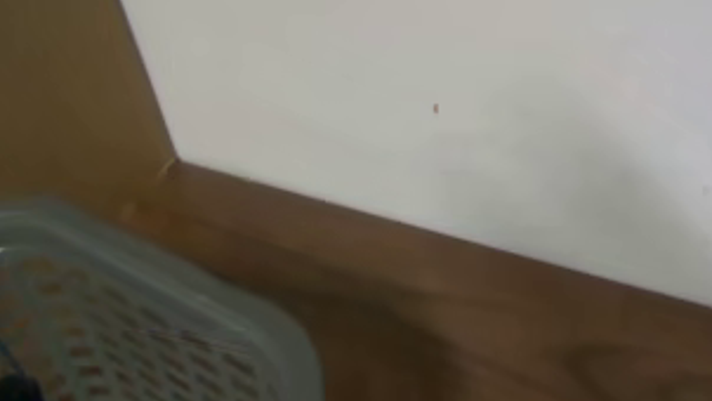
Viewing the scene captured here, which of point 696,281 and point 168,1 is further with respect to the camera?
point 168,1

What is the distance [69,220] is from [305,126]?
1.120 ft

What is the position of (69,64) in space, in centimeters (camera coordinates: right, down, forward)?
(-28.0, -13.4, 76.3)

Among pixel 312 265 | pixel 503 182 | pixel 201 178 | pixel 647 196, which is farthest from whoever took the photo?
pixel 201 178

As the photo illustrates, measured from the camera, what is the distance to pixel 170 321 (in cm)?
47.6

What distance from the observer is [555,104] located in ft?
2.083

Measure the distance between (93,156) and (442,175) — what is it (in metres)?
0.372

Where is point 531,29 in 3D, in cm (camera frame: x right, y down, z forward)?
(13.9, -13.6, 59.1)

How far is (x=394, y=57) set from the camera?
2.231 feet

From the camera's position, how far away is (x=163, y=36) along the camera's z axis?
0.806 meters

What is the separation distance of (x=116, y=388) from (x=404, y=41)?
0.366 m

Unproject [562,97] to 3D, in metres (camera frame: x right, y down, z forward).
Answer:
(0.173, -0.086, 0.626)

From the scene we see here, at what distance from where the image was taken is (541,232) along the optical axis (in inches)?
29.87

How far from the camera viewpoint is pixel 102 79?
2.661 feet

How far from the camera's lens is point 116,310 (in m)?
0.522

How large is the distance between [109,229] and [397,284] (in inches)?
14.30

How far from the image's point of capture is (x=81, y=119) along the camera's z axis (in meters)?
0.801

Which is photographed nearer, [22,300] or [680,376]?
[22,300]

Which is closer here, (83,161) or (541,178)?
(541,178)

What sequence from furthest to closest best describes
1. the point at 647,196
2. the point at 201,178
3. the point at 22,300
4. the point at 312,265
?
the point at 201,178 → the point at 312,265 → the point at 647,196 → the point at 22,300

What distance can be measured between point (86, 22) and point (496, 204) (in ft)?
1.462

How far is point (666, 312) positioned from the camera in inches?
28.55

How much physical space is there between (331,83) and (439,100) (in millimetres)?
113
